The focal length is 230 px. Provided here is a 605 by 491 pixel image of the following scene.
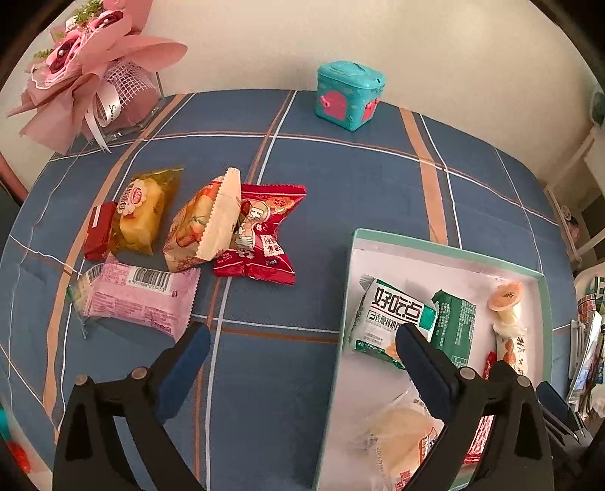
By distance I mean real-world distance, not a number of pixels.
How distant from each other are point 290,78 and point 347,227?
30.6 cm

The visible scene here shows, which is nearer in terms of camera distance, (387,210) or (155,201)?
(155,201)

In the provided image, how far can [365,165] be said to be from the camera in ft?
0.819

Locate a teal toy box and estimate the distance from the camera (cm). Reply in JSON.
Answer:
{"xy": [349, 94], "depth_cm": 23.2}

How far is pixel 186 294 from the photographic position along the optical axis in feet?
0.549

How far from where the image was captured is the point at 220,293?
0.609 ft

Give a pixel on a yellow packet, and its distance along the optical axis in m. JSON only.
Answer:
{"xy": [146, 212], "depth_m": 0.177}

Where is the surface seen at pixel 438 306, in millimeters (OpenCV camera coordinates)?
(113, 39, 166)

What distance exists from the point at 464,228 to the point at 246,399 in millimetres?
287

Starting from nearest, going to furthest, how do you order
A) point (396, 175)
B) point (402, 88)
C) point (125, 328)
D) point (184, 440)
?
point (184, 440) < point (125, 328) < point (396, 175) < point (402, 88)

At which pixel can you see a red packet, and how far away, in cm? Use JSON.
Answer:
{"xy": [265, 234], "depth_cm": 17.0}

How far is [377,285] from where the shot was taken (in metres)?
0.167

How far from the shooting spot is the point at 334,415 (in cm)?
14.8

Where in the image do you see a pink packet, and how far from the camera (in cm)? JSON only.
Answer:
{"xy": [138, 298], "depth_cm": 14.3}

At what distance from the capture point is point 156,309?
0.146 metres

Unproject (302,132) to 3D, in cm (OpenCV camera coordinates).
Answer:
(0.1, -16.4, 27.0)

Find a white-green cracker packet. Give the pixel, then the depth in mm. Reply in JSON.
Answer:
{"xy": [393, 315], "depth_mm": 158}

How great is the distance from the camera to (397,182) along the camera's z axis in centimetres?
24.3

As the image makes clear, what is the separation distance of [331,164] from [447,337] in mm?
210

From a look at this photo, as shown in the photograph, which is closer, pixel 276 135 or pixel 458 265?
pixel 458 265

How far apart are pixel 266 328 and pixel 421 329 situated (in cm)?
11.9

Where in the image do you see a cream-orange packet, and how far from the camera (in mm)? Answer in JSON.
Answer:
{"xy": [206, 223], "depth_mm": 134}

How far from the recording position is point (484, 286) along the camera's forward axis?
19.8cm
